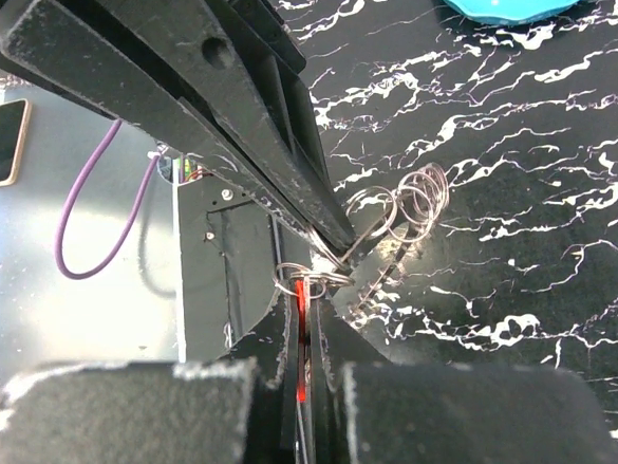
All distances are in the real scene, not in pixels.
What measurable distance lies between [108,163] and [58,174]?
0.303 feet

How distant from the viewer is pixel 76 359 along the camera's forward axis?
1.686 ft

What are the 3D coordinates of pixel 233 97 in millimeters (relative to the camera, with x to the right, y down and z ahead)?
(-23, -40, 125)

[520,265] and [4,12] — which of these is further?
[520,265]

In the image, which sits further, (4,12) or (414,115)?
(414,115)

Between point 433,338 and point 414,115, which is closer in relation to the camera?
point 433,338

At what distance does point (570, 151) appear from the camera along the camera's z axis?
40.5 cm

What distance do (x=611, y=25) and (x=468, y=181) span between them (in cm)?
22.1

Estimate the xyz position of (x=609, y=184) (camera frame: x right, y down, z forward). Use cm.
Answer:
(28.3, -4.5, 38.6)

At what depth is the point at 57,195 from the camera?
60.9 cm

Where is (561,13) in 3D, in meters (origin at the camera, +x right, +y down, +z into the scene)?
(0.276, -0.240, 0.450)

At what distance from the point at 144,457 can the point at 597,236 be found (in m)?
0.45

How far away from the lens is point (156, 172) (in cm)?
56.2

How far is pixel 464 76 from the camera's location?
0.46 m

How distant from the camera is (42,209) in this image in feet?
2.00

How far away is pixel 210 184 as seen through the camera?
1.708 ft

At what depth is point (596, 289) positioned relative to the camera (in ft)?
1.20

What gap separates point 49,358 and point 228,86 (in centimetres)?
55.0

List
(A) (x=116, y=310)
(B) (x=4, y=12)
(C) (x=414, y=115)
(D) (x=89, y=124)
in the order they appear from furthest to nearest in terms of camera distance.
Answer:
(D) (x=89, y=124)
(A) (x=116, y=310)
(C) (x=414, y=115)
(B) (x=4, y=12)

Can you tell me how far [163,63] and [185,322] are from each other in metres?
0.40

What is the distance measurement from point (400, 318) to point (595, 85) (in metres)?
0.31

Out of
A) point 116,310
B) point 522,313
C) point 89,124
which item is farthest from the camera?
point 89,124

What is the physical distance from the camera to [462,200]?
1.393ft
